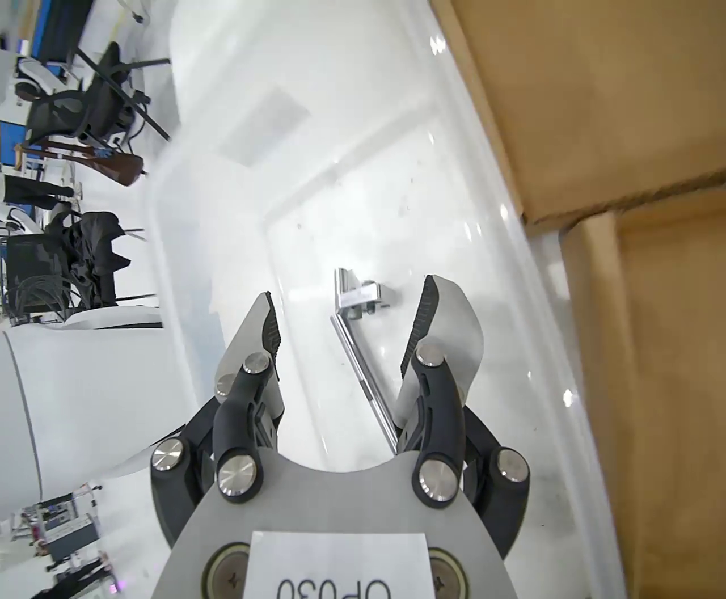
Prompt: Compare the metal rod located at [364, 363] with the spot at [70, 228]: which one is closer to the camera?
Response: The metal rod located at [364, 363].

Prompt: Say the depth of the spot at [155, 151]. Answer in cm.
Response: Around 182.5 cm.

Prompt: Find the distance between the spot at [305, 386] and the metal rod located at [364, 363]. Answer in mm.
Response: Around 74 mm.

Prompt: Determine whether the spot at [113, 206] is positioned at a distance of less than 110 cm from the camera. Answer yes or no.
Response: No.

